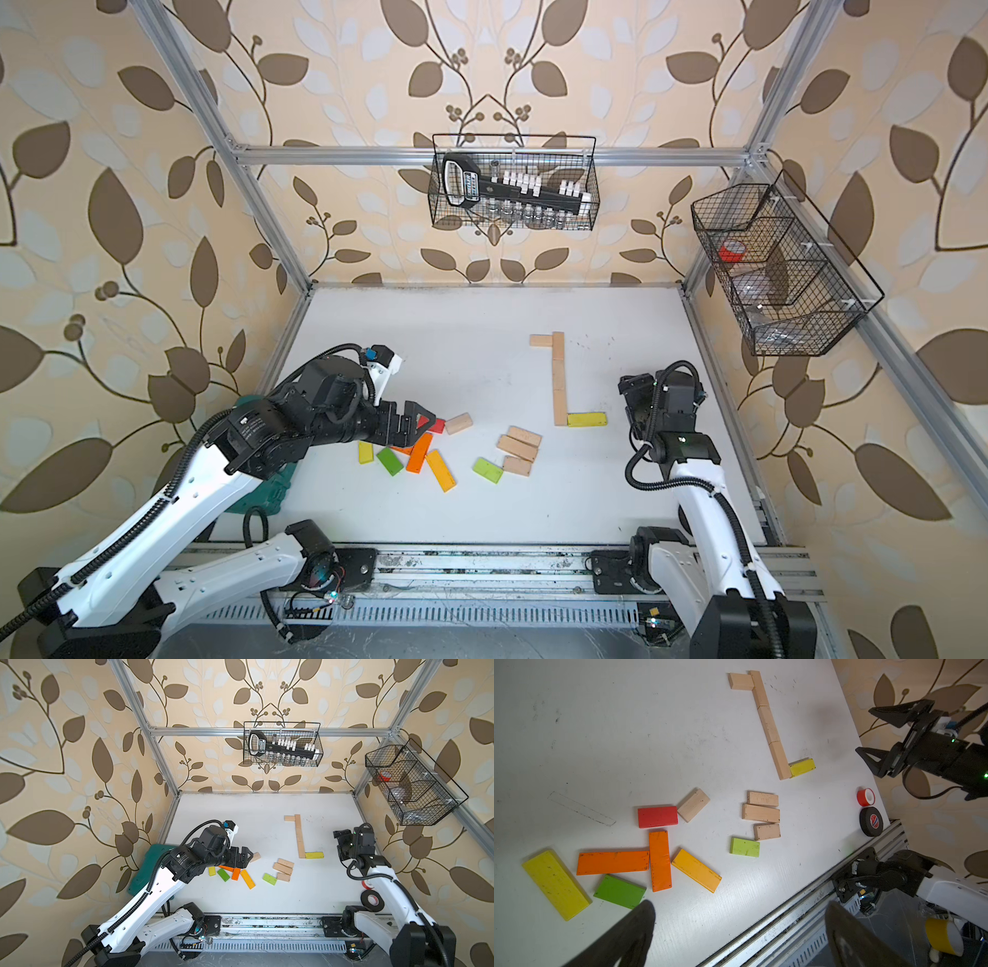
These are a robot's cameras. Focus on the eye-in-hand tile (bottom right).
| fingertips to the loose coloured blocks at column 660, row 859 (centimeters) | 23 |
